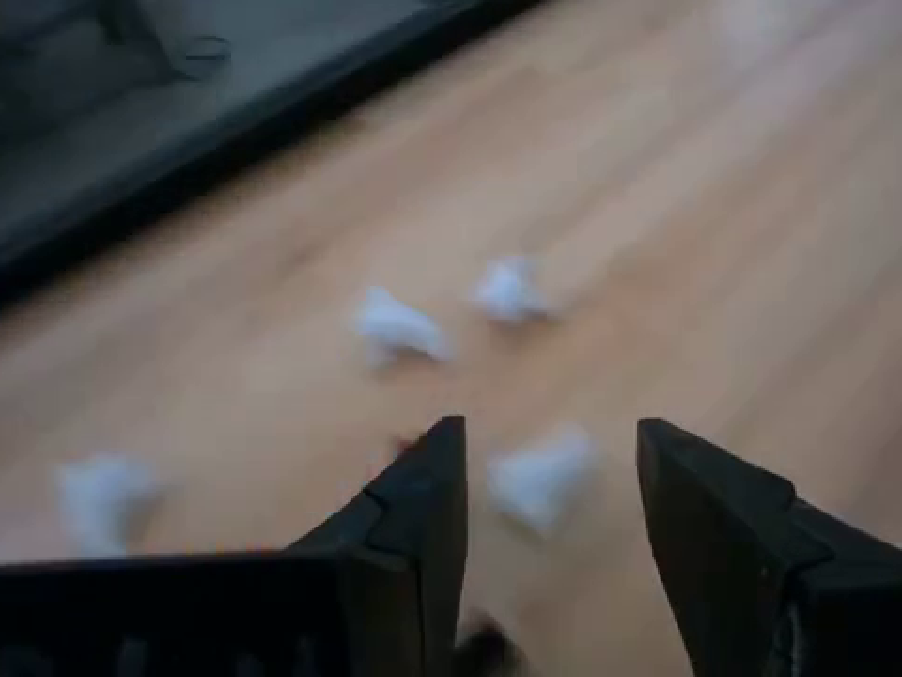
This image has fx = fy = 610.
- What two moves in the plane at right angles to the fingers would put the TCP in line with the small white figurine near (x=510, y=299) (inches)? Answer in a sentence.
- Adjust 0.5 inches left and 0.1 inches up.
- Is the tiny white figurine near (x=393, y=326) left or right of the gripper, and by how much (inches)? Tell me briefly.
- For the tiny white figurine near (x=393, y=326): 2.0 inches left.
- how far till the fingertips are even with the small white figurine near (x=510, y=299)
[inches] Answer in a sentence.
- I'd say 3.6 inches.
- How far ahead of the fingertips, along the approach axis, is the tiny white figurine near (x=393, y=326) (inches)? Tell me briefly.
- 3.4 inches from the fingertips.
